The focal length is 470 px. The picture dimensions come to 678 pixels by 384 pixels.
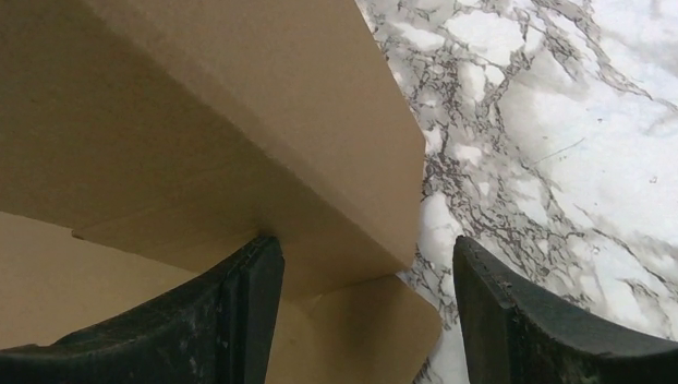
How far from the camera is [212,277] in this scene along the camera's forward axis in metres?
0.108

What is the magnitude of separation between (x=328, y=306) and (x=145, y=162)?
129 millimetres

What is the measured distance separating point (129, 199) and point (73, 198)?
0.51 inches

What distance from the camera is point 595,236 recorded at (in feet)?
0.681

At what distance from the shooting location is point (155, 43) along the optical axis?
0.077 meters

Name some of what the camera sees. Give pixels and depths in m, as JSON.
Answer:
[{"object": "box", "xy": [135, 85], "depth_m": 0.082}]

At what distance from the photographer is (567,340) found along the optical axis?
0.211ft

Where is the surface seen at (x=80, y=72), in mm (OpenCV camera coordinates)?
(-41, -19, 78)

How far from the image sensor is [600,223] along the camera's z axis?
0.210m

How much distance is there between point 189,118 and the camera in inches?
3.58

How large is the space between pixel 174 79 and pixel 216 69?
0.011 meters

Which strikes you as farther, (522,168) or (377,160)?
(522,168)

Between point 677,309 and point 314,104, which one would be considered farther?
point 677,309

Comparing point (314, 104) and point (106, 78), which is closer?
point (106, 78)

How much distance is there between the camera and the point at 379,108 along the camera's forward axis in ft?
0.573

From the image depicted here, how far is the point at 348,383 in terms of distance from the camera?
7.68 inches

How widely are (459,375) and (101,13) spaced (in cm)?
17.7

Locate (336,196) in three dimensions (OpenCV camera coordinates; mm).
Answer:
(0, 1, 134)
